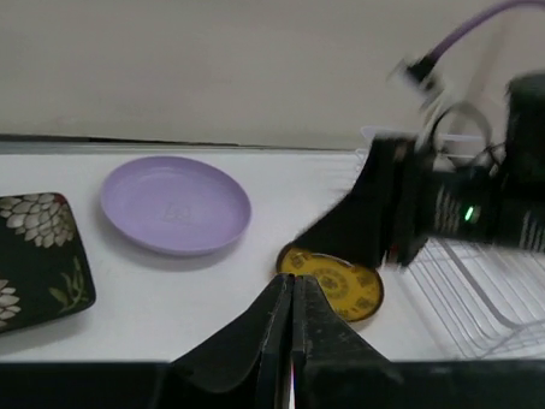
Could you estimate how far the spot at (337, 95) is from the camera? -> 87.5 cm
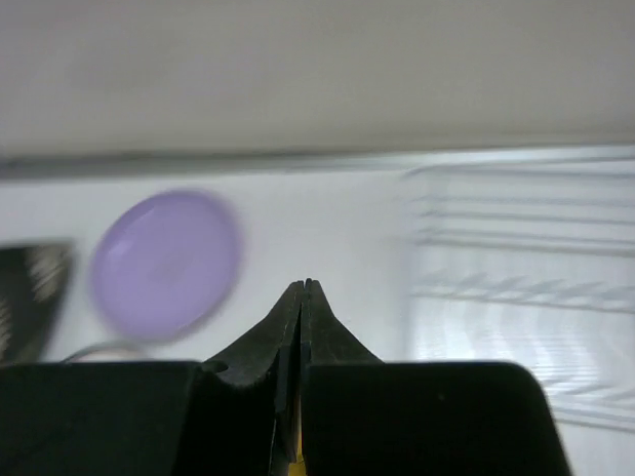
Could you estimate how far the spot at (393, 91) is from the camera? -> 47.6 cm
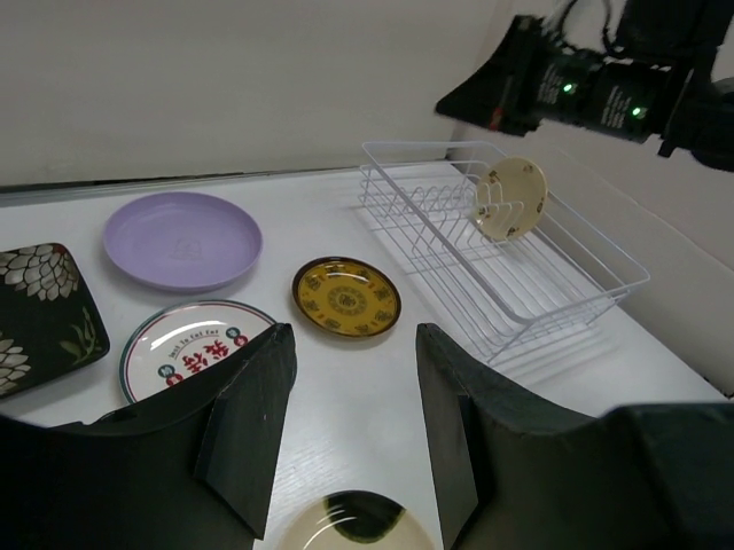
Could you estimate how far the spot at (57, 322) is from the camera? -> 46.6 cm
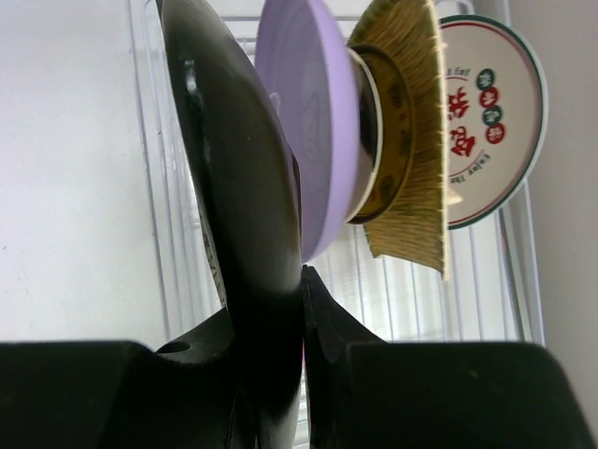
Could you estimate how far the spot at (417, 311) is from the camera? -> 42.0 cm
